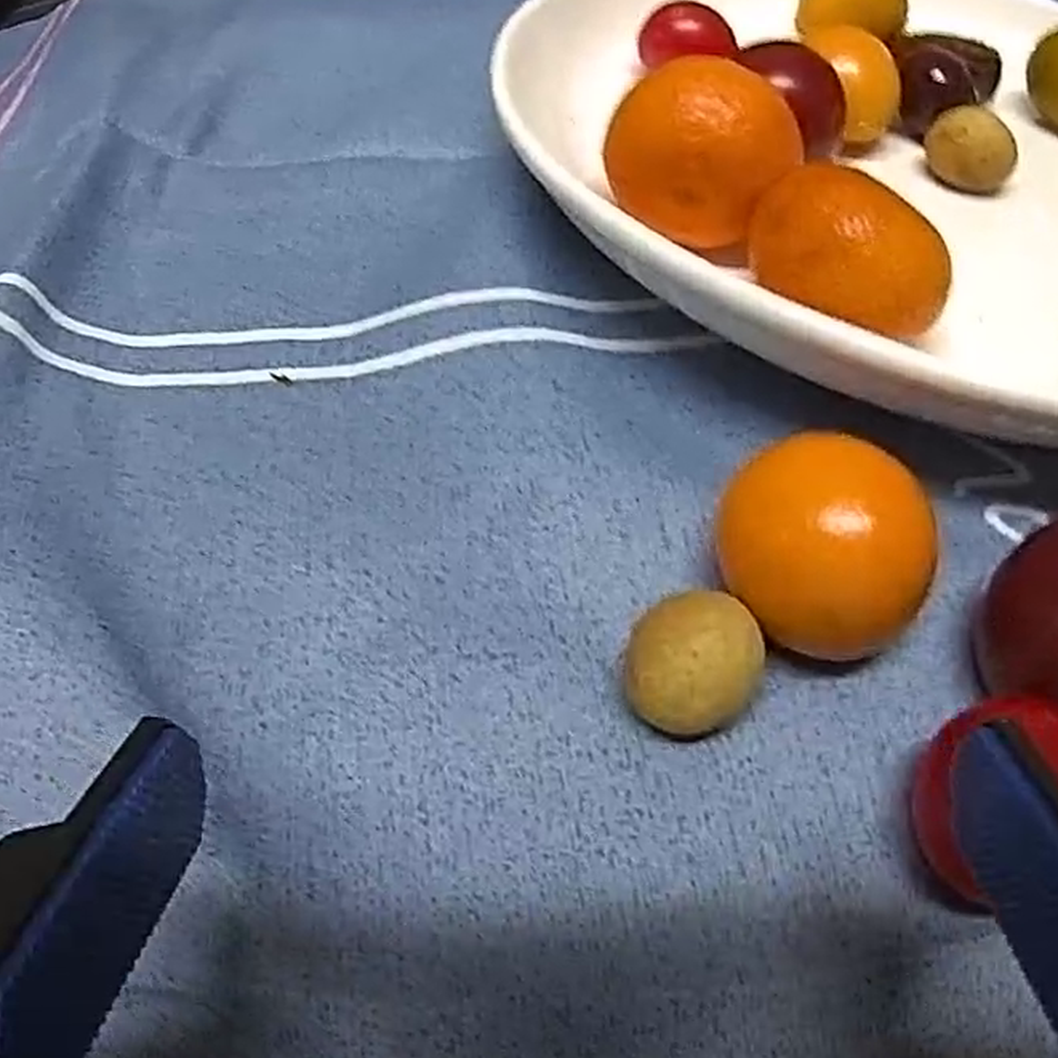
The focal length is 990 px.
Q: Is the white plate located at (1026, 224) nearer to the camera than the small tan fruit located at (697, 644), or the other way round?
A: small tan fruit
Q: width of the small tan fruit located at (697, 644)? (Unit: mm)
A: 21
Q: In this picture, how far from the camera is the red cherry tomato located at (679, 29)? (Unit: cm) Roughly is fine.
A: 27
